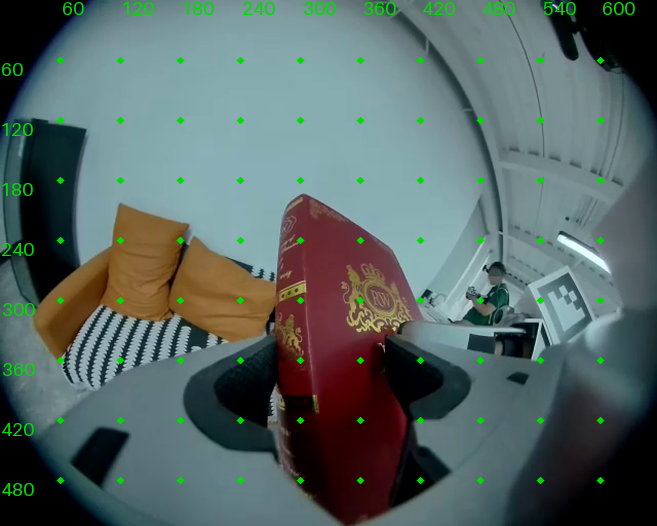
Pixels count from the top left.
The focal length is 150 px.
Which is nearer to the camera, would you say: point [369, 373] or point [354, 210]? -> point [369, 373]
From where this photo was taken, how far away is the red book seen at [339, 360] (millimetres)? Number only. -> 71
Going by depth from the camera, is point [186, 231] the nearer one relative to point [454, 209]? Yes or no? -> Yes
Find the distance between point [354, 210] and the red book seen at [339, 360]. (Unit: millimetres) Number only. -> 922
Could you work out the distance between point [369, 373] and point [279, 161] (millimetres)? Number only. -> 828
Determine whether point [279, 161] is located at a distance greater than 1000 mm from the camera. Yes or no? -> No
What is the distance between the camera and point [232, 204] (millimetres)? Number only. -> 657
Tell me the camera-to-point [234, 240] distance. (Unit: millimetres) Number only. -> 733
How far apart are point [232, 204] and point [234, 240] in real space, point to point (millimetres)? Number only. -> 185
